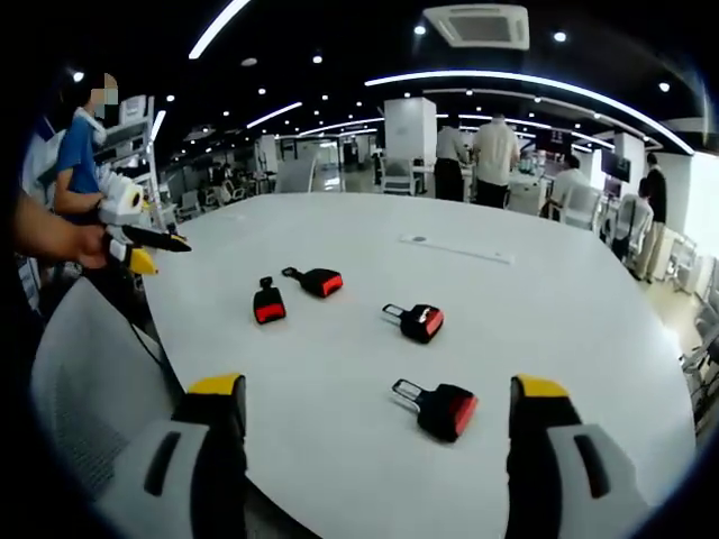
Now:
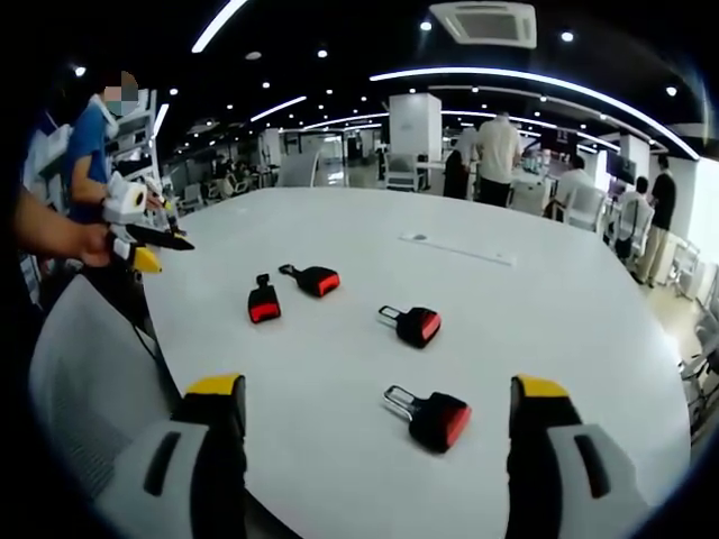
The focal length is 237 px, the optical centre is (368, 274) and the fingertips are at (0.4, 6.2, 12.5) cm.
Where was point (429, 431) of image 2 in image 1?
[438, 421]
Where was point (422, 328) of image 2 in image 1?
[426, 324]
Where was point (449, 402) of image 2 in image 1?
[456, 392]
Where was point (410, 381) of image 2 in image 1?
[416, 374]
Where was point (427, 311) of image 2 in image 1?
[430, 308]
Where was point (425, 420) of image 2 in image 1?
[433, 411]
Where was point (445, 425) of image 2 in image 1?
[453, 414]
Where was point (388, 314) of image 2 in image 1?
[391, 312]
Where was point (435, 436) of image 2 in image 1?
[444, 425]
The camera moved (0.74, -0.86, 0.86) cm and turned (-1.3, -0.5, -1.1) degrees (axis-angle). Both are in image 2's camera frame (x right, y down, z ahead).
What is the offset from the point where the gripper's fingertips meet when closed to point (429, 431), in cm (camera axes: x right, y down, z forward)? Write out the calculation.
Same point in image 1: (438, 421)
Lens distortion: too large to triangulate
Depth by eye ~ 17.1 cm
Right of the camera ~ 5.4 cm
Down from the camera ~ 13.9 cm
Offset = (right, down, depth) - fingertips = (5.4, 13.9, 17.1) - (0.4, 6.2, 12.5) = (5.0, 7.7, 4.6) cm
Is that point where the fingertips would close? no
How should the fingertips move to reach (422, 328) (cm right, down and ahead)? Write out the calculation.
Same point in image 1: (426, 324)
Lens distortion: small
With the camera's turn undone = (426, 324) rotated by (1.3, 0.5, 1.1) degrees = (427, 320)
Disparity in y = 320 - 328 = -8 px, too small to triangulate
Depth by eye ~ 28.3 cm
Right of the camera ~ 6.7 cm
Down from the camera ~ 6.7 cm
Offset = (right, down, depth) - fingertips = (6.7, 6.7, 28.3) - (0.4, 6.2, 12.5) = (6.3, 0.5, 15.8) cm
Is that point where the fingertips would close? no
